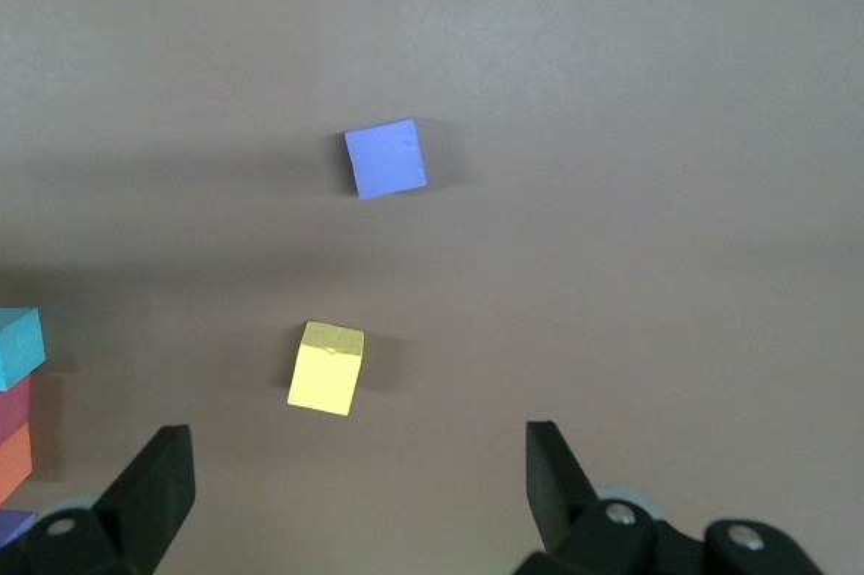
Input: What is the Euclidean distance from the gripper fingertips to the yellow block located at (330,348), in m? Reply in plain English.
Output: The gap is 0.371 m.
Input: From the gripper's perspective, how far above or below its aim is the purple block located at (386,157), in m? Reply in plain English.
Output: Roughly 0.080 m up.
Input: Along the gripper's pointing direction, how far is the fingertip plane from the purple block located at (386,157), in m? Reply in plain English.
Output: Looks like 0.330 m.
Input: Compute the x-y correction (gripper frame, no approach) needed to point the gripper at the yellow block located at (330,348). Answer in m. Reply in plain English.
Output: The gripper should go 0.048 m to the left and 0.096 m down.
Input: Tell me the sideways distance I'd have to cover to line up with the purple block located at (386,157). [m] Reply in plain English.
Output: Should be 0.004 m to the right.
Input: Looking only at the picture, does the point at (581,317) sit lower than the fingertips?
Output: No.
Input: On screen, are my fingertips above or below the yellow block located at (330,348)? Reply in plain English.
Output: In the photo, the fingertips are below the yellow block located at (330,348).
